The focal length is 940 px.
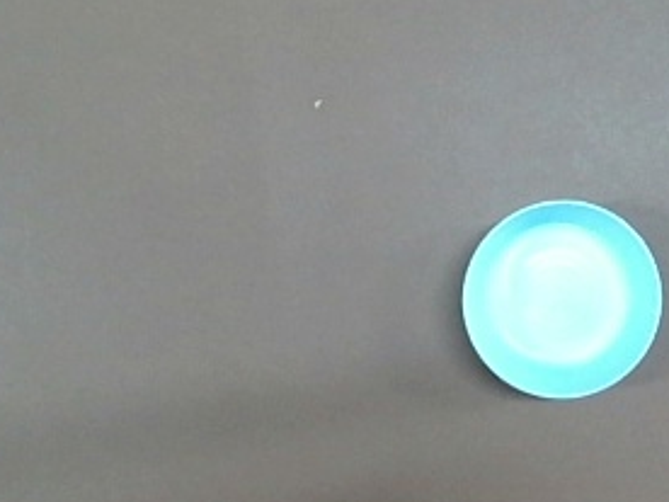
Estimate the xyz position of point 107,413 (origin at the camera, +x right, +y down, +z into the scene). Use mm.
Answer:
(-148, 109, 643)

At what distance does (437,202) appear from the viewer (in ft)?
1.976

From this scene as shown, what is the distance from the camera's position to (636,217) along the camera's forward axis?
58.0 cm

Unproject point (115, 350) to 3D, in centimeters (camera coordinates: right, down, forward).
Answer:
(-14.2, 6.7, 64.1)

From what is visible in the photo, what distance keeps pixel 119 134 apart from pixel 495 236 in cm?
25.2

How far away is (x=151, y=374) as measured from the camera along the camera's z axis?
2.091 ft

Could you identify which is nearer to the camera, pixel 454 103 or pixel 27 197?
pixel 454 103

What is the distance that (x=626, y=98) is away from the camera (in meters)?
0.580

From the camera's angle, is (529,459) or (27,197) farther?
(27,197)

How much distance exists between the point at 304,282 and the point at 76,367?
6.42 inches

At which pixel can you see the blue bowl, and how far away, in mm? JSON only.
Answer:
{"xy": [563, 304], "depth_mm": 577}

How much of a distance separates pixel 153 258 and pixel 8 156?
0.114m

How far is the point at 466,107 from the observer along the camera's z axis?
598 millimetres

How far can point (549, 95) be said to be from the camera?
58.8 cm

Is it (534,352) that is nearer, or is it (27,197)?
(534,352)

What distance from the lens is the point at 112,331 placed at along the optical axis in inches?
25.24

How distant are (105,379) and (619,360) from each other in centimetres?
33.6

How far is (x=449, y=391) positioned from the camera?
0.603 metres
